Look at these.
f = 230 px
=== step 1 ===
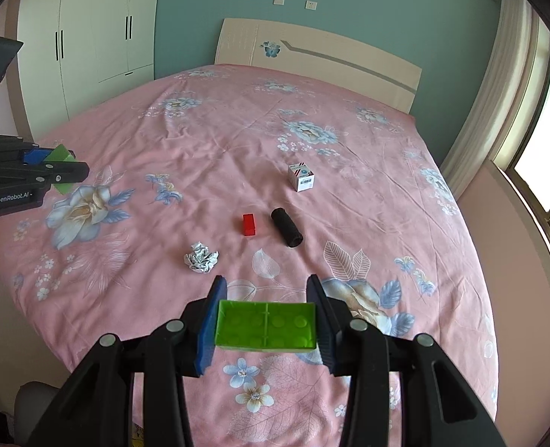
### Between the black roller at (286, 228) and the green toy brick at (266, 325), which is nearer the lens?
The green toy brick.

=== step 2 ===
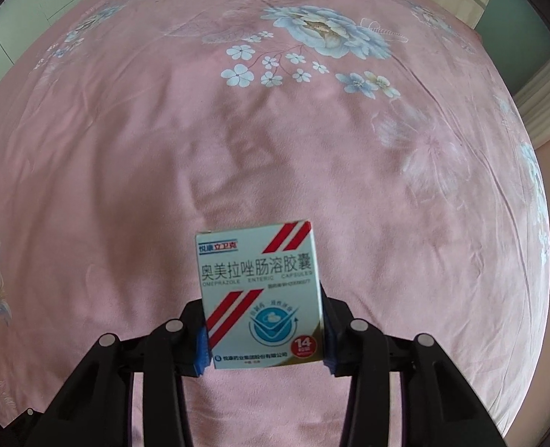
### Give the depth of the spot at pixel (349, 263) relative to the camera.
Approx. 6.6in.

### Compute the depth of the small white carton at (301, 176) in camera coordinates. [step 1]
Approx. 21.2in.

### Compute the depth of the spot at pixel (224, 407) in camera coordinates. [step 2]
Approx. 5.0in.

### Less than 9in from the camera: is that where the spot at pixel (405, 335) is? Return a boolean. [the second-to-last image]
False

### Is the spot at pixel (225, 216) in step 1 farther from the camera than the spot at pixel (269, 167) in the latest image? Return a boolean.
True

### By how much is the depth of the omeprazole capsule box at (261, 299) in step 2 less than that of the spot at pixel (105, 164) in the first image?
17.3in.

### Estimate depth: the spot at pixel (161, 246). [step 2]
Approx. 6.2in.

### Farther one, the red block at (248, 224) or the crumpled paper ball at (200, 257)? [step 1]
The red block.

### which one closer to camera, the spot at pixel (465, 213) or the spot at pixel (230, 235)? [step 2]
The spot at pixel (230, 235).

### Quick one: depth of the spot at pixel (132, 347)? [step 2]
Approx. 2.5in.

